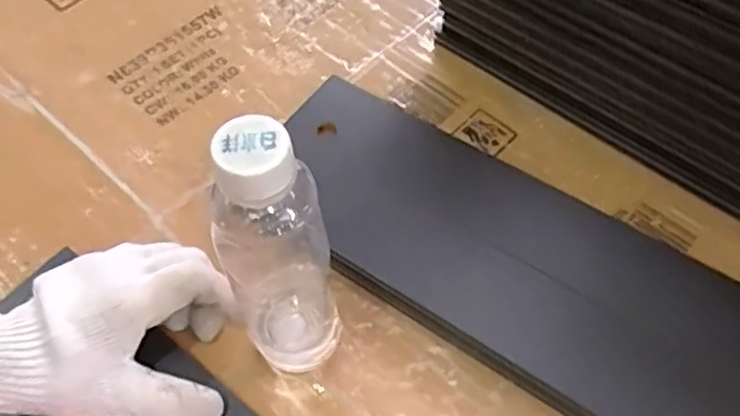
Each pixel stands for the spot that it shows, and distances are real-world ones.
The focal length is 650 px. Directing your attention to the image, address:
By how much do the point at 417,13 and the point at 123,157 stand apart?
26.6 cm

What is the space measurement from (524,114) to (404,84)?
3.83 inches

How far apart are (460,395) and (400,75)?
26.0cm

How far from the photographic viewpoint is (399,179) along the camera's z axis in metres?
0.560

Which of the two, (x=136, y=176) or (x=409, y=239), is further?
(x=409, y=239)

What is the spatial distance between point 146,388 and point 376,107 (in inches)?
10.40

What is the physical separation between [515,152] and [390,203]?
0.132 m

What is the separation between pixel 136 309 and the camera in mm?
357

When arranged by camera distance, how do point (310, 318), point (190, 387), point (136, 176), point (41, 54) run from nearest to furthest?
point (190, 387), point (310, 318), point (136, 176), point (41, 54)

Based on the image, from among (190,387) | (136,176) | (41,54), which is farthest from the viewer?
(41,54)

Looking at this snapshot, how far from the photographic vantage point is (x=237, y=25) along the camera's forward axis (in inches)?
21.99

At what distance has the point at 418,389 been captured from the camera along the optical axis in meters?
0.393

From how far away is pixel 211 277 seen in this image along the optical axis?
0.377m

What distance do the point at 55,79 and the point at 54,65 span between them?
13 millimetres

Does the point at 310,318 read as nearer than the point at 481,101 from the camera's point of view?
Yes

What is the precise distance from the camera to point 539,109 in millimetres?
501

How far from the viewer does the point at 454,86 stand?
51.6 centimetres

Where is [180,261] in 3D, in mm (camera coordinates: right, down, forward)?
(-111, 31, 380)

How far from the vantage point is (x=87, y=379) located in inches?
13.71

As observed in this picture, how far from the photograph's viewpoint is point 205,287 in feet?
1.234

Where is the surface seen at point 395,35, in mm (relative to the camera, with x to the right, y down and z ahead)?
(21, -144, 546)

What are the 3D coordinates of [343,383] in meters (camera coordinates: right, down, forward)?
(-0.016, 0.107, 0.398)

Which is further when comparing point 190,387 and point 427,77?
point 427,77
